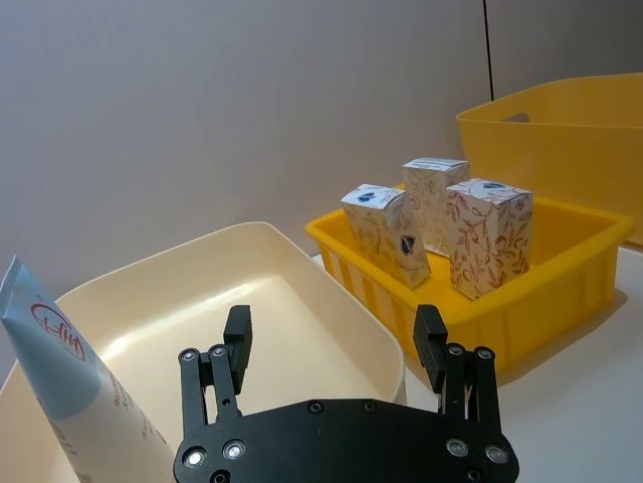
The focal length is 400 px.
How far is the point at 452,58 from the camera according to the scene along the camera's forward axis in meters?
0.528

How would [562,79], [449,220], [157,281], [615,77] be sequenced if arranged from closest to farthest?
[449,220]
[157,281]
[615,77]
[562,79]

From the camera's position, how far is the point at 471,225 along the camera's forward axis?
32.1 centimetres

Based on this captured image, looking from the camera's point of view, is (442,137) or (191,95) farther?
(442,137)

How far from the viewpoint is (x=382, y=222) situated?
1.164 feet

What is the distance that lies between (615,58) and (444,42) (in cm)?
34.8

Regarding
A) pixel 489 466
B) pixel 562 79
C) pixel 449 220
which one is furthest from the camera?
pixel 562 79

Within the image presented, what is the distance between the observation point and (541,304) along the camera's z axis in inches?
10.44

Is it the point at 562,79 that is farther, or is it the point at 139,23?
the point at 562,79

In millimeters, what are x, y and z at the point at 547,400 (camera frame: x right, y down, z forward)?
(147, 102, 253)

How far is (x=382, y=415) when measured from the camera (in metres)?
0.122

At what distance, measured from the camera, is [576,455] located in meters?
0.220

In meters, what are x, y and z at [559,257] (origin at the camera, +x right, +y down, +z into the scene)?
(0.161, 0.009, 0.264)

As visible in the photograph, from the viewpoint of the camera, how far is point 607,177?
1.178 ft

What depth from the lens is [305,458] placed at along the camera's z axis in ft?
0.362

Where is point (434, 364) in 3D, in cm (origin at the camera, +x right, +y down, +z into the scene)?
(4.5, 4.8, 15.7)

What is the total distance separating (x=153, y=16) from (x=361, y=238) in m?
0.300

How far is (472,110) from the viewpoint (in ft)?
1.783

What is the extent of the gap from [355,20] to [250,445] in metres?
0.477

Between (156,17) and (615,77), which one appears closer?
(156,17)

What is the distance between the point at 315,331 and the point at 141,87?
0.302 meters

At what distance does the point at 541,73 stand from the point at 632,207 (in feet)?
1.098

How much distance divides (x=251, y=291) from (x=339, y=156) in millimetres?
202
